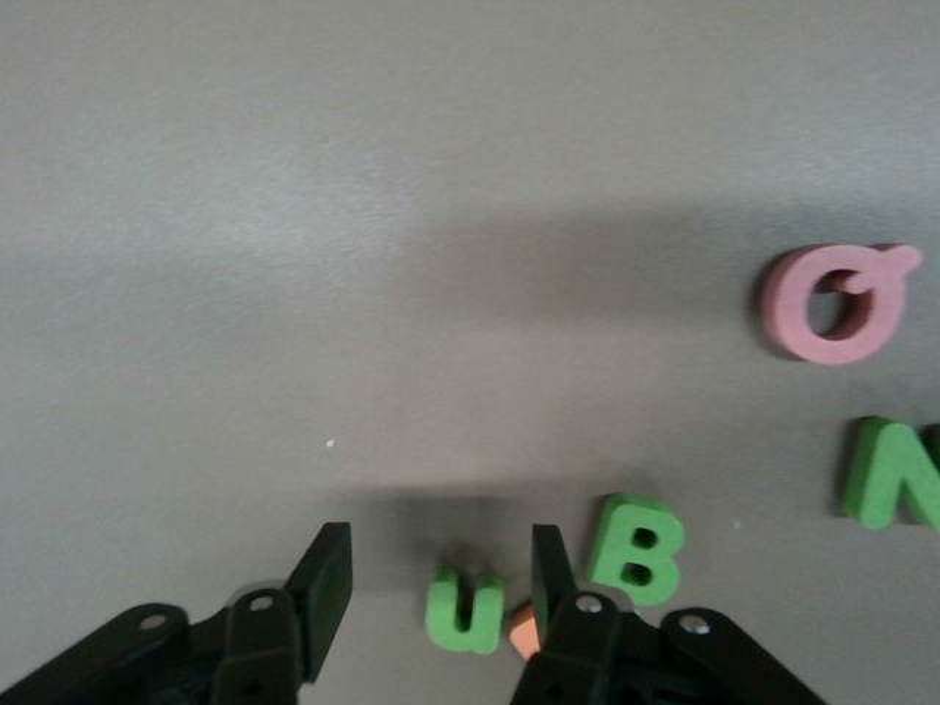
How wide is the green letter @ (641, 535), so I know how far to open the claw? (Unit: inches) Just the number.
0.9
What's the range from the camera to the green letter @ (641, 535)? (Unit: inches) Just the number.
6.8
